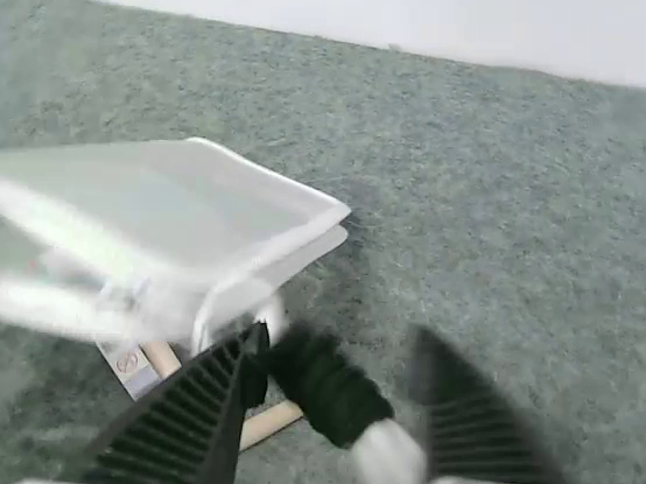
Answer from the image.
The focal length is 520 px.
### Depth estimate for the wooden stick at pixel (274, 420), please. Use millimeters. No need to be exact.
290 mm

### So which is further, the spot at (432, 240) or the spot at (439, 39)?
the spot at (439, 39)

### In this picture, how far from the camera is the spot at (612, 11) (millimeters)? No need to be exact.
489 mm

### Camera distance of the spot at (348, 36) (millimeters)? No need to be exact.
540 mm

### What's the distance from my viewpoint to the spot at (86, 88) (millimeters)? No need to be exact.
447 mm

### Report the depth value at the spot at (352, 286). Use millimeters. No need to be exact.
360 mm

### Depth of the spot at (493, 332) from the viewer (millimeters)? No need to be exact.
347 mm

